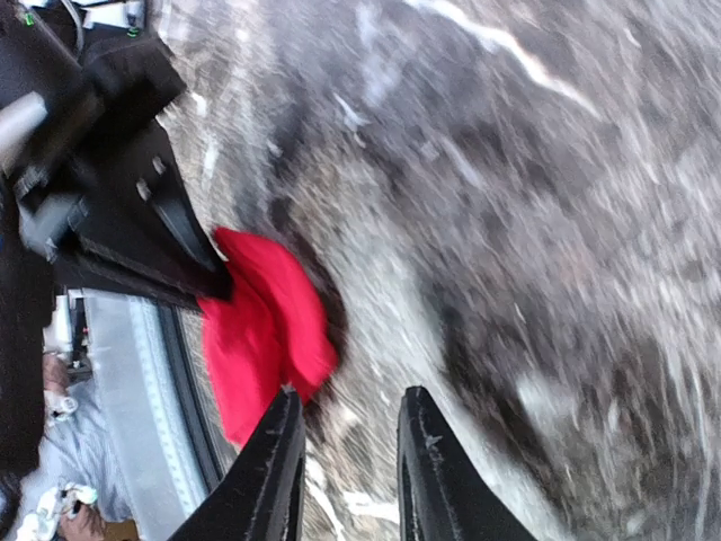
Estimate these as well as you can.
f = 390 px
How far away from the viewer does the surface at 123,240 sit? I need it in mm. Digits only. -> 108
What's the camera's distance to the surface at 274,30? I need it in mm. Digits only. -> 159
Report the depth value at the surface at 408,55. I need it in mm. Digits only. -> 107
